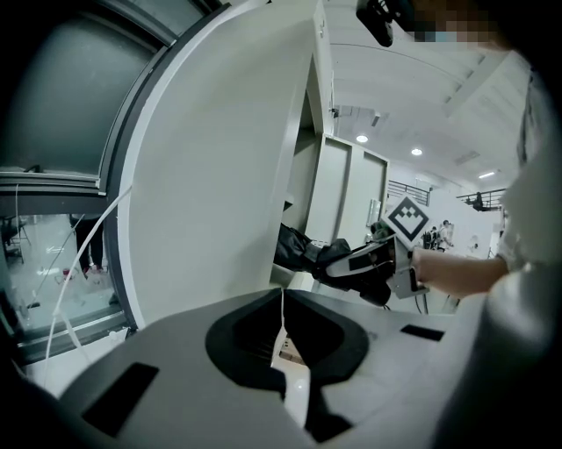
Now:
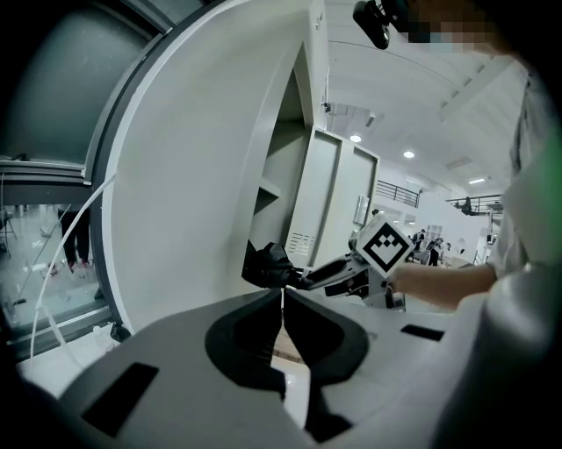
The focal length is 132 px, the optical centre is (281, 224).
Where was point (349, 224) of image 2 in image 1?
[363, 227]
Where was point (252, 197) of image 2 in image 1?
[280, 211]
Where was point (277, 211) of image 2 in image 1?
[292, 218]
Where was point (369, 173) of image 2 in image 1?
[379, 176]
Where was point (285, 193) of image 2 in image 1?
[299, 200]
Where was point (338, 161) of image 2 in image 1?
[349, 167]
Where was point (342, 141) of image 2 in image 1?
[351, 147]
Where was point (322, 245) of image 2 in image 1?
hidden
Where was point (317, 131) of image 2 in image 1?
[327, 138]
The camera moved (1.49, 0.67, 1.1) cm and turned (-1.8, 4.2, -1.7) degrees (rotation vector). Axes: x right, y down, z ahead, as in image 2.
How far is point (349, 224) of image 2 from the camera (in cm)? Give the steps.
Match in image 1: (363, 227)
Lens distortion: too large to triangulate
Depth: about 39.4 cm
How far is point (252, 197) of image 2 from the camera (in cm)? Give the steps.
Match in image 1: (280, 211)
Lens distortion: small
With the camera's turn undone = (280, 211) rotated by (1.8, -4.2, 1.7) degrees = (271, 207)
Parallax in x = 271 - 252 = 19 px
Pixels from centre = 271 - 281 = -10 px
Depth = (focal length * move right - pixels from centre * move ahead) / parallax = (132 * 1.49 - (-10) * 1.1) / 19 = (196.68 - (-11)) / 19 = 207.68 / 19 = 10.9 cm
